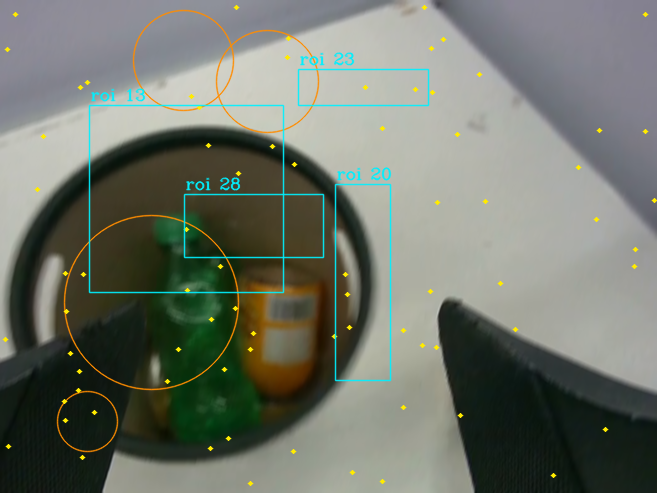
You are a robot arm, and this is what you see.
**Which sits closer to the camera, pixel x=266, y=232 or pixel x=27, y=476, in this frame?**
pixel x=27, y=476

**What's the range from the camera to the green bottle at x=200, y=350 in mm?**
around 305 mm

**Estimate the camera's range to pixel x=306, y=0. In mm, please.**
around 722 mm

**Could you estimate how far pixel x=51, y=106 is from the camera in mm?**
around 605 mm

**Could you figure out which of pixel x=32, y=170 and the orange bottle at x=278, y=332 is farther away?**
pixel x=32, y=170

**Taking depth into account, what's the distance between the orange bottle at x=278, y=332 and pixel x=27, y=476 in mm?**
around 240 mm

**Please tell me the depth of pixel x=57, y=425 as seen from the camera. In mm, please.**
around 103 mm

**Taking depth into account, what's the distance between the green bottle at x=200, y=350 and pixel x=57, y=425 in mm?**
around 205 mm

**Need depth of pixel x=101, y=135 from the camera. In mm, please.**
around 588 mm

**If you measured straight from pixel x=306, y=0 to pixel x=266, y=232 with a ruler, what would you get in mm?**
around 500 mm

